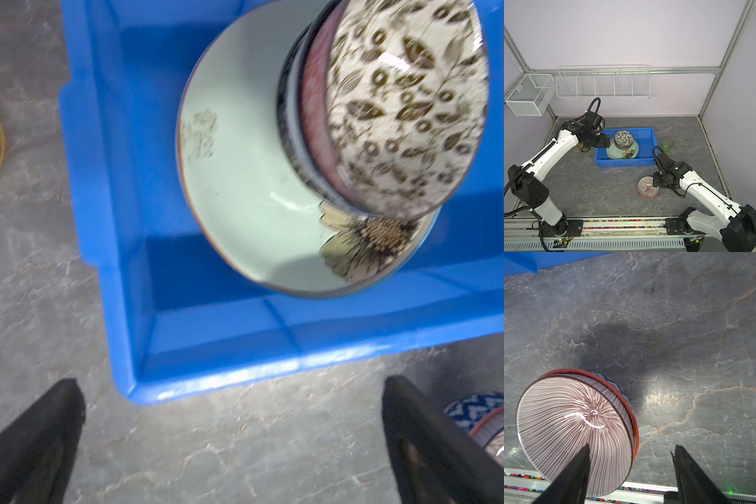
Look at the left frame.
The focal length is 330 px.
State the lateral offset of the bin at pixel (385, 344) with respect to the gripper tips. Reply in plain English.
The side-to-side move that centers the gripper on the bin at pixel (385, 344) is 10.0 centimetres to the right.
Guess how far the bin at pixel (385, 344) is from the lens. Reply in plain English.
The distance from the camera to the bin at pixel (385, 344) comes out to 20.3 centimetres.
